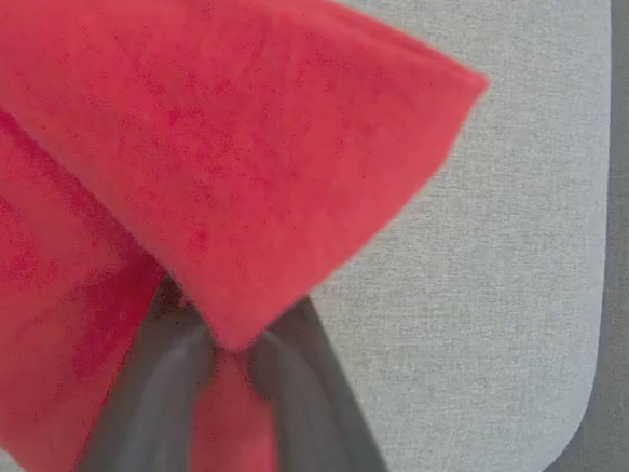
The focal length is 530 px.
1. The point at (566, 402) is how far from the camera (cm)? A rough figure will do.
approximately 30 cm
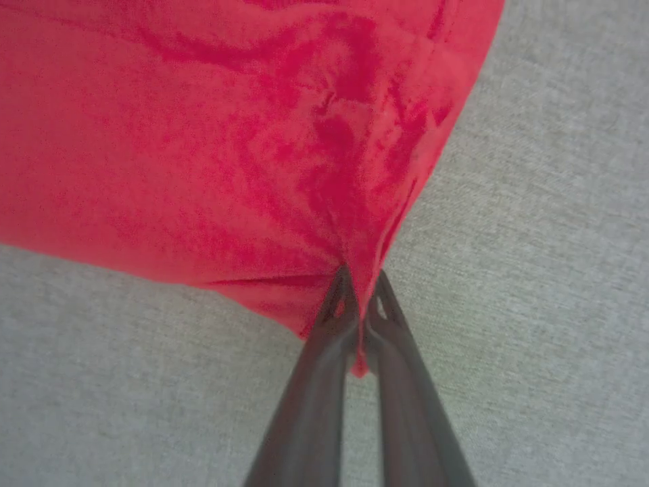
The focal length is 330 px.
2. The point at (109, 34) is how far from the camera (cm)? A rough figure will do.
approximately 9 cm
